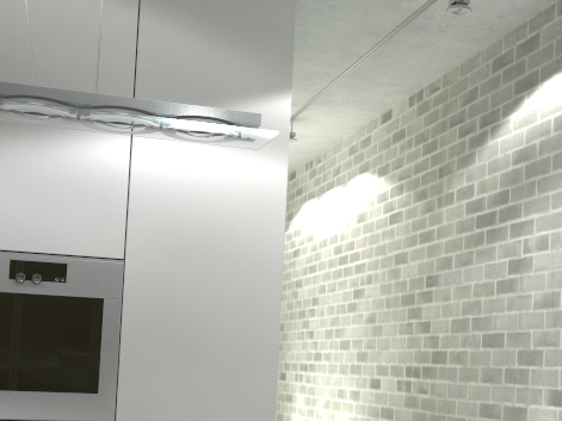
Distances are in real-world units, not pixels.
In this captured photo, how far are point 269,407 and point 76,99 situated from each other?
1864 mm

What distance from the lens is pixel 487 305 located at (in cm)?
521

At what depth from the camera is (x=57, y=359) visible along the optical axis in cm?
451

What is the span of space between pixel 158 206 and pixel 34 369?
2.84 feet

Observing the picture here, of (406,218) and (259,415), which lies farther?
(406,218)

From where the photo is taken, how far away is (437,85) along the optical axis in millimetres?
6162

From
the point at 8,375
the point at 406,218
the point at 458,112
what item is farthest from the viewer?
the point at 406,218

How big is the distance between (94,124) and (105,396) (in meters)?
1.49

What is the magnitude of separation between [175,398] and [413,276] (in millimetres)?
2104

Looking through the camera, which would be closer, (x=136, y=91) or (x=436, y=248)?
(x=136, y=91)

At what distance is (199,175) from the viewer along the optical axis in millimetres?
4761

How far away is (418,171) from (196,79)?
1.96 m

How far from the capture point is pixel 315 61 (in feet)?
19.7

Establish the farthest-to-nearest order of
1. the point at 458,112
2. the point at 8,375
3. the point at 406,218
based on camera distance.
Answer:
the point at 406,218 → the point at 458,112 → the point at 8,375

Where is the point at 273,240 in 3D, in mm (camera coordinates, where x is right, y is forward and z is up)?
(-31, 4803, -136)

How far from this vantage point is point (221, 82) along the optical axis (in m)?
4.84

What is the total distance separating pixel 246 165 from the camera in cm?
482

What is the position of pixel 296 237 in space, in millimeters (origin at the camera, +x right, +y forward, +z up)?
(133, 9027, -235)

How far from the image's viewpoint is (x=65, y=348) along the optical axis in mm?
4518

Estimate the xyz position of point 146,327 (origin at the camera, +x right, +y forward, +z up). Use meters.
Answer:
(-0.58, 4.62, -0.51)

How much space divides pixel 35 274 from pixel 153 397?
716 mm

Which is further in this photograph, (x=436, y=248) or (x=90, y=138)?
(x=436, y=248)

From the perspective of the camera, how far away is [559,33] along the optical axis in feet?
15.6
